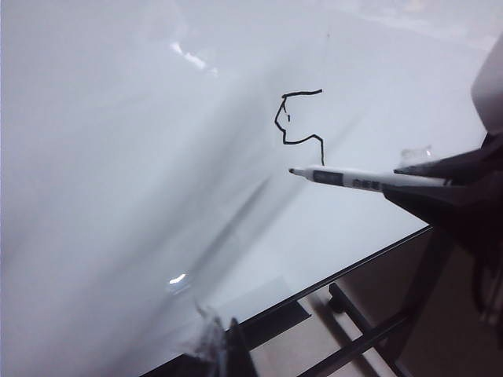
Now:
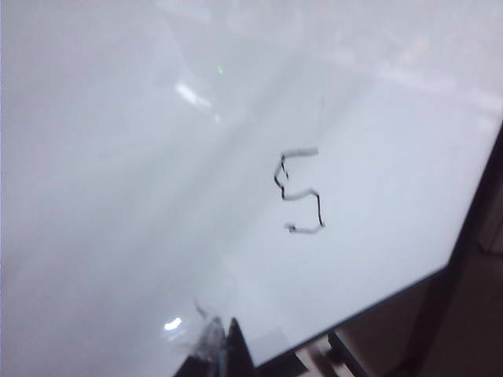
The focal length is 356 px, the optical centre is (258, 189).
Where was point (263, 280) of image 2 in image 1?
[264, 229]
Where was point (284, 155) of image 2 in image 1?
[285, 94]
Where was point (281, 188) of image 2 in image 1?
[282, 130]
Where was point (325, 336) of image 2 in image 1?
[326, 286]
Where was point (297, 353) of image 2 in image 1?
[299, 300]
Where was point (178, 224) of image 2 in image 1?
[172, 169]
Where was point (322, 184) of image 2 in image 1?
[326, 126]
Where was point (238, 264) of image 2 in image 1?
[238, 212]
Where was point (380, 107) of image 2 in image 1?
[389, 39]
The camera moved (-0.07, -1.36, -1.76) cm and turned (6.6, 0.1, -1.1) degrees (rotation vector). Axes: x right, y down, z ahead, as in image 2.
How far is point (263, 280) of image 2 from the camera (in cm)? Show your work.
In image 1: (264, 229)
Lens distortion: small
Corrected for the turn = (264, 229) rotated by (-6.6, -0.1, 1.1) degrees = (262, 271)
Disparity in y = 271 - 280 = -9 px, too small to triangulate
Depth by eye ≈ 39.2 cm
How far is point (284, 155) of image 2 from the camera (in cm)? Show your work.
In image 1: (285, 94)
Lens distortion: small
Corrected for the turn = (285, 94) rotated by (-6.6, -0.1, 1.1) degrees = (285, 137)
Disparity in y = 137 - 155 = -18 px
Pixels from centre = 137 - 189 = -52 px
Depth = (focal length * move down - pixels from centre * move ahead) / disparity = (356 * (-1.36) - (-52) * (-1.76)) / (-18) = (-484.16 - 91.52) / (-18) = -575.68 / (-18) = 32.0 cm
